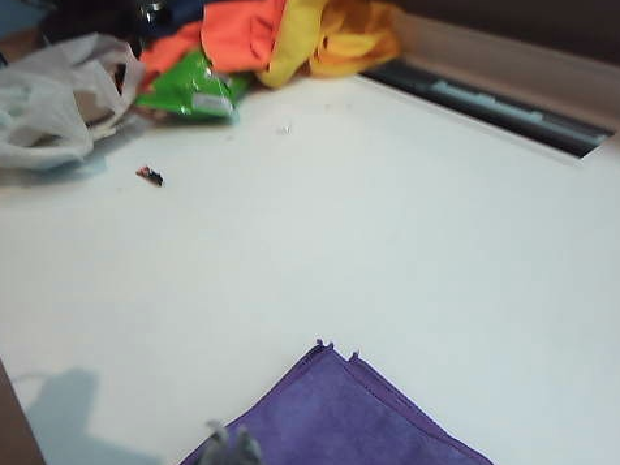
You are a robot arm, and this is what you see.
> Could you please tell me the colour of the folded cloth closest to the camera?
The folded cloth closest to the camera is purple.
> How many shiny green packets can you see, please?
One green packet.
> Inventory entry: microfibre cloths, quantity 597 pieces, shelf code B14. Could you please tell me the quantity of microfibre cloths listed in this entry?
597 pieces
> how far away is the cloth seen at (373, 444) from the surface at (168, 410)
~16.0 centimetres
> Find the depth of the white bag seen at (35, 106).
~70.7 centimetres
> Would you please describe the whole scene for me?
A mostly clear white surface has a folded cloth at the near edge. Along the far left side there are a crumpled white plastic bag, a shiny green packet and a pile of orange and yellow fabric. A long dark slot or recess runs along the far right edge.
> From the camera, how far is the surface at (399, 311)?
~49.7 centimetres
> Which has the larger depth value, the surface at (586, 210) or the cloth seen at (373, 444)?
The surface at (586, 210)
